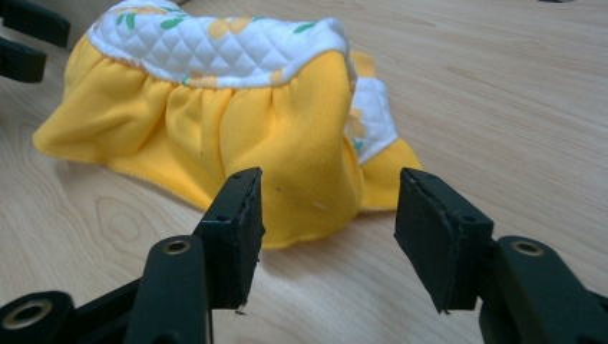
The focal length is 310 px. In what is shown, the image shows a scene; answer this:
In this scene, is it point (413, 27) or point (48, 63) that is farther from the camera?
point (48, 63)

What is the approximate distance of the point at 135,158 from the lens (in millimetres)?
192

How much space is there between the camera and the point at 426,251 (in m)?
0.083

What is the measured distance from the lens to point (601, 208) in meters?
0.148

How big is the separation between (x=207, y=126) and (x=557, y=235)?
0.571 ft

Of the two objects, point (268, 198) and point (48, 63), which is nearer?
point (268, 198)

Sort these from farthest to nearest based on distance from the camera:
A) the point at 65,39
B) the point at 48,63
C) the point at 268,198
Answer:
the point at 48,63
the point at 65,39
the point at 268,198

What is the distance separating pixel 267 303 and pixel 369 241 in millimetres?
55

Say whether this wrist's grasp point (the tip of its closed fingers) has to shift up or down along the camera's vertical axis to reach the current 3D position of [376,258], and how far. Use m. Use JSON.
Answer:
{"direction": "down", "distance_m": 0.034}

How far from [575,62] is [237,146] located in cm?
24.0

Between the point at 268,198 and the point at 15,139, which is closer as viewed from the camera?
the point at 268,198

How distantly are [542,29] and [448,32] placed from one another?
0.231 feet

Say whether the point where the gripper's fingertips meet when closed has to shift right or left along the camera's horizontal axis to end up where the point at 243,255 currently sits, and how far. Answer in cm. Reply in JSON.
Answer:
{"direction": "left", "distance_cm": 2.3}

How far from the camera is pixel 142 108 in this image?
179 millimetres

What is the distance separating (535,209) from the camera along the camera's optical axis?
0.151 metres

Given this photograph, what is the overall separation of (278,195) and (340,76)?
54 mm

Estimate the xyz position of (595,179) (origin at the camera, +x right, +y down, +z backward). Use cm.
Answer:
(14.9, 0.4, -15.8)

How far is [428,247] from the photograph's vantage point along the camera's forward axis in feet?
0.269

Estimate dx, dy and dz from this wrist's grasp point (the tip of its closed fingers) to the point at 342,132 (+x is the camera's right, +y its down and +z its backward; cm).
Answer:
(0.7, -2.3, -1.6)

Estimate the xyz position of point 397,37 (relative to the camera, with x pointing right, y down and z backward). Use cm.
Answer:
(8.0, -11.3, -26.2)

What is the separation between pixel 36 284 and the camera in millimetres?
157

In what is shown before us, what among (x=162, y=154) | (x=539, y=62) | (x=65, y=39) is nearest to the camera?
(x=162, y=154)

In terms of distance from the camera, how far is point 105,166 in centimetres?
20.5

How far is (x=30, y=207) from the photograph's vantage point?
7.50 inches

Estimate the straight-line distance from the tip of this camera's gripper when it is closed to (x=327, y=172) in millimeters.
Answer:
18

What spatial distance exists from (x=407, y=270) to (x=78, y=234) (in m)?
0.177

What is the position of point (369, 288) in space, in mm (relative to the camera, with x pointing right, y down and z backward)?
(29, 52, -138)
